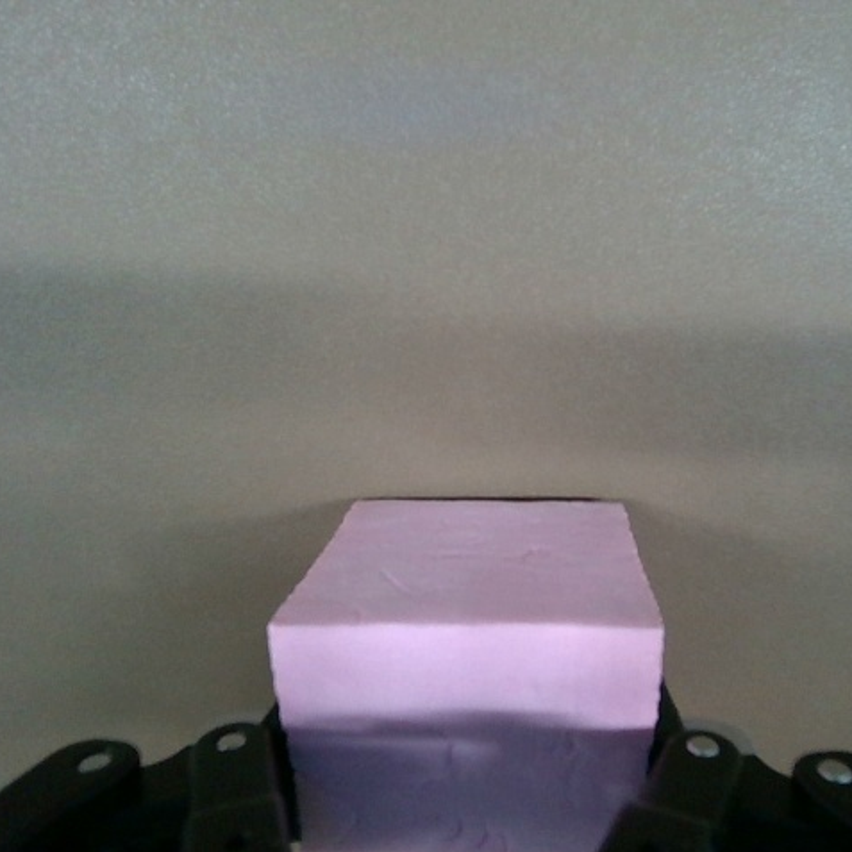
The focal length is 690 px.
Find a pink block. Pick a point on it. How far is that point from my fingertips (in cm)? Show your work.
Where the fingertips would meet: pixel (485, 698), depth: about 16.4 cm
Pink block: pixel (465, 651), depth: about 11.0 cm
Ahead = object depth - fingertip depth = 11.0 - 16.4 = -5.4 cm
Right of the fingertips: about 0.0 cm
Down from the fingertips: about -2.8 cm
Straight-line distance = sqrt(ahead^2 + right^2 + down^2) = sqrt((-5.4)^2 + 0.0^2 + (-2.8)^2) = 6.1 cm
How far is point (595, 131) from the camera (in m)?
0.146
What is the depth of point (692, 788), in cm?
10.2
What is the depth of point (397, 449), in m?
0.162
